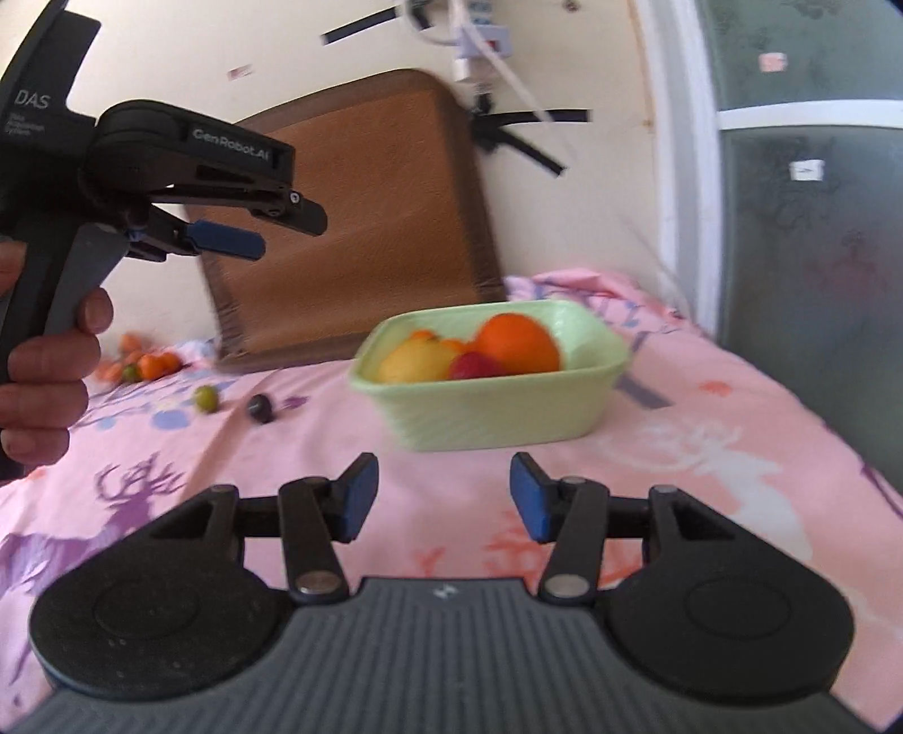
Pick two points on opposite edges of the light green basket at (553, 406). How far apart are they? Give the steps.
Physical span ≈ 15.3 cm
Edges: (352, 386), (627, 364)
Span in pixels = √((627 - 352)² + (386 - 364)²) = 276 px
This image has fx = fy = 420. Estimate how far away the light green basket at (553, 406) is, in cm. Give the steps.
Depth = focal length · physical span / span in pixels = 420 · 15.3 / 276 = 23.3 cm
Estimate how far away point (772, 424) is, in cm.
21.6
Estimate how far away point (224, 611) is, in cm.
4.6
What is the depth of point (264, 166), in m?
0.137
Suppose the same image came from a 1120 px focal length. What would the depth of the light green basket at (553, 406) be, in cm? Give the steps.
Depth = focal length · physical span / span in pixels = 1120 · 15.3 / 276 = 62.1 cm
